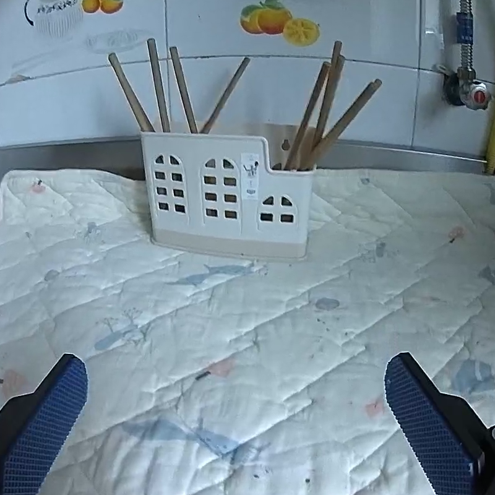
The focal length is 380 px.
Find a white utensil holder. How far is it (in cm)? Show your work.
Position in the image: (219, 198)
Edges: (147, 192), (310, 198)
Size in pixels = √((310 − 147)² + (198 − 192)²) = 163 px
Actual size ≈ 18.8 cm
Depth = focal length × actual size ÷ size in pixels = 380 × 18.8 ÷ 163 = 43.8 cm
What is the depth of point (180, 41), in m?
0.444
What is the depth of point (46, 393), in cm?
8.4
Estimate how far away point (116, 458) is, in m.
0.220
